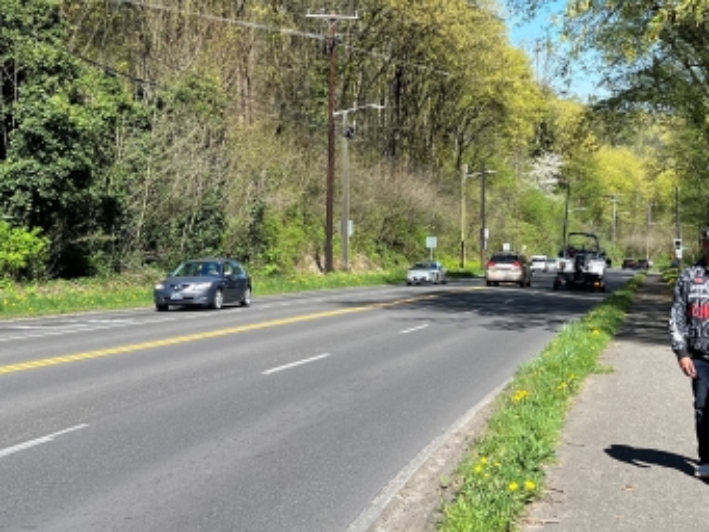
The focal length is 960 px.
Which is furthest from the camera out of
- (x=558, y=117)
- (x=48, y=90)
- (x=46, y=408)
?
(x=558, y=117)

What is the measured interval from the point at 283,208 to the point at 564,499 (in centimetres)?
4023

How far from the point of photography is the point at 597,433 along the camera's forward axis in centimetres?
890

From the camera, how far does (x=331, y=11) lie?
4866 centimetres

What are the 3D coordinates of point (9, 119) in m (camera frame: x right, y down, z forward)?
(-9.99, -4.34, 28.67)

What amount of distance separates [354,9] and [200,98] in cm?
1715

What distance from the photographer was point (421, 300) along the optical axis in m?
31.5

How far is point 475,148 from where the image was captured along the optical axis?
251ft

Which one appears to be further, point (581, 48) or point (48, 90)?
point (48, 90)

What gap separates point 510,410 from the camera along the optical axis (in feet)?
31.4

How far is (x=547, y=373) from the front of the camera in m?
12.3

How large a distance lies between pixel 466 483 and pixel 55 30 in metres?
26.2

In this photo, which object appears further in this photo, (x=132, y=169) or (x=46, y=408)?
(x=132, y=169)

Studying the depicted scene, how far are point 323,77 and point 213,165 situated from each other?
58.5ft

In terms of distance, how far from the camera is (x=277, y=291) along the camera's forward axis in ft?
121

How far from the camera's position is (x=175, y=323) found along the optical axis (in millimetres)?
21743

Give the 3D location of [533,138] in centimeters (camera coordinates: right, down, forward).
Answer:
(1254, -899, 6613)

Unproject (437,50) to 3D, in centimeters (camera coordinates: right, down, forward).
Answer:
(491, -1272, 5563)

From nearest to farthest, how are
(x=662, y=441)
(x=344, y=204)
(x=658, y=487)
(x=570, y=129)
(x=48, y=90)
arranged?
(x=658, y=487)
(x=662, y=441)
(x=48, y=90)
(x=570, y=129)
(x=344, y=204)

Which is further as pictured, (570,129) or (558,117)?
(558,117)

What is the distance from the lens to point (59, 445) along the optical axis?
8.75 m

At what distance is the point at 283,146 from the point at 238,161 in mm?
8924

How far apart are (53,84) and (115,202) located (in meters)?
4.81
